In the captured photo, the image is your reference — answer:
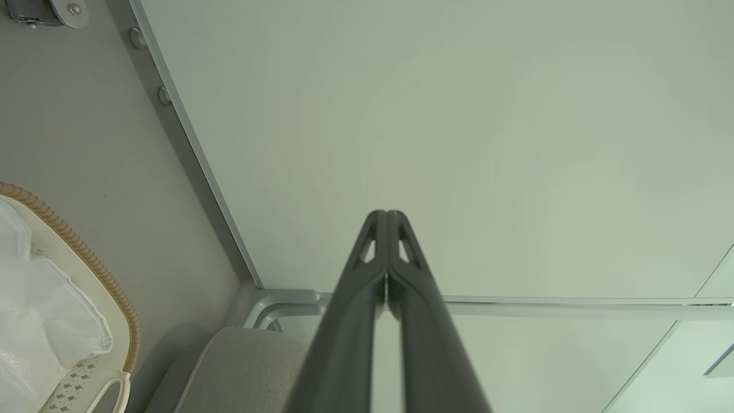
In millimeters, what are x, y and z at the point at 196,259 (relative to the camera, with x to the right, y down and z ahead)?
(-383, 120, 748)

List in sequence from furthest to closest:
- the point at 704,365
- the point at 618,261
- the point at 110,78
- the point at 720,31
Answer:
the point at 704,365, the point at 618,261, the point at 110,78, the point at 720,31

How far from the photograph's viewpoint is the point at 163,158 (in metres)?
0.655

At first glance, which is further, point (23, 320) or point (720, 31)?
point (720, 31)

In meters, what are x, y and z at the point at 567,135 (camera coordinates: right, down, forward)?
(0.337, -0.120, 0.536)

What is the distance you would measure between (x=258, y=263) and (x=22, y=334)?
1.574 feet

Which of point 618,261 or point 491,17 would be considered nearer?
point 491,17

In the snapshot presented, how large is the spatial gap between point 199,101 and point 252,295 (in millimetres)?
584

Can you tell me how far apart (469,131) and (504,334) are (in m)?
0.603

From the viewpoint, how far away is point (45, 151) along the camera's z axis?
44.0cm

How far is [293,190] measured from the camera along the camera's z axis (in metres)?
0.680

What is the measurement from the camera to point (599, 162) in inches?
21.91

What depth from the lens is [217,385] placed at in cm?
58.2

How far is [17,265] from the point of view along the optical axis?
0.328 metres

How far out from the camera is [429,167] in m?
0.612

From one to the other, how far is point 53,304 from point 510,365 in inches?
40.70

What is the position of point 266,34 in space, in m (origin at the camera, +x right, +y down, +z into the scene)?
(-0.156, -0.267, 0.508)

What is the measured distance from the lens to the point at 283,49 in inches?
20.42

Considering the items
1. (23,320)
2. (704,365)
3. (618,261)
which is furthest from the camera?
(704,365)

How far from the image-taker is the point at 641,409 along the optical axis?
3.218ft

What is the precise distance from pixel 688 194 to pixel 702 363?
59.4 cm

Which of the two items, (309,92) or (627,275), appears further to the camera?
(627,275)

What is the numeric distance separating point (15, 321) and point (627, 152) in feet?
2.900
